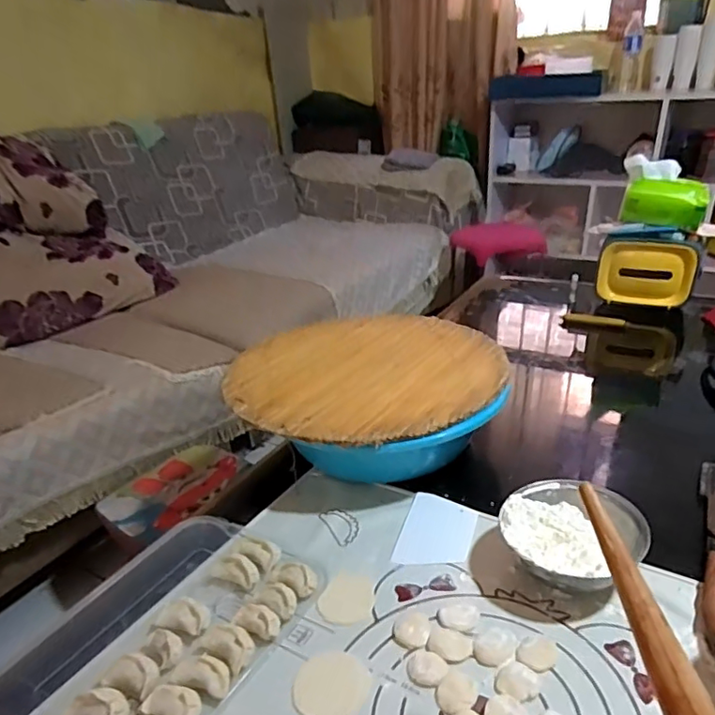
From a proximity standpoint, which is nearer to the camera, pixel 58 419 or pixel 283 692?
pixel 283 692

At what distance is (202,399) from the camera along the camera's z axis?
4.480 feet

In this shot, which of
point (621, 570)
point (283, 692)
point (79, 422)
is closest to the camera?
point (621, 570)

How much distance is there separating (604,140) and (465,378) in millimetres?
2110

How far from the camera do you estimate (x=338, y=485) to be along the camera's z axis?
2.573 feet

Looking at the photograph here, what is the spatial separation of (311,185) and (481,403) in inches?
83.08

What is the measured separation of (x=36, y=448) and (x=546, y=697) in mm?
1009

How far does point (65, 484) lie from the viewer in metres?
1.130

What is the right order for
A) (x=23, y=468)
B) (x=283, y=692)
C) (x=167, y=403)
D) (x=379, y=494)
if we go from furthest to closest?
(x=167, y=403), (x=23, y=468), (x=379, y=494), (x=283, y=692)

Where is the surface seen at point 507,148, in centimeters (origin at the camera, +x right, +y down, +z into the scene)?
(65.9, -87.0, 262.5)

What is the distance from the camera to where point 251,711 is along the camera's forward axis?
0.471 metres

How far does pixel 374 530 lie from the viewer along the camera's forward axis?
2.283 ft

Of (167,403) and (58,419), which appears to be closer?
(58,419)

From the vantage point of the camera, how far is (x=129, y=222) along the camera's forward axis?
210.0 centimetres

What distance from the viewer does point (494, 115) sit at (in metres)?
2.554

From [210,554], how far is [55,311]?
3.708 ft

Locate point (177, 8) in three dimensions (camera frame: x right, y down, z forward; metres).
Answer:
(-0.640, -1.228, 2.373)

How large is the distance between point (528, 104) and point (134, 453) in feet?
6.979

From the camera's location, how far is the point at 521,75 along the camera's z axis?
244.3 cm

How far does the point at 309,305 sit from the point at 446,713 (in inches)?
58.79

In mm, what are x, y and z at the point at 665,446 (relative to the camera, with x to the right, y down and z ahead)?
(761, 223, 1340)

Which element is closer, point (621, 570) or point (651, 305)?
point (621, 570)

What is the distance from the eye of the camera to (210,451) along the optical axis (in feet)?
4.243
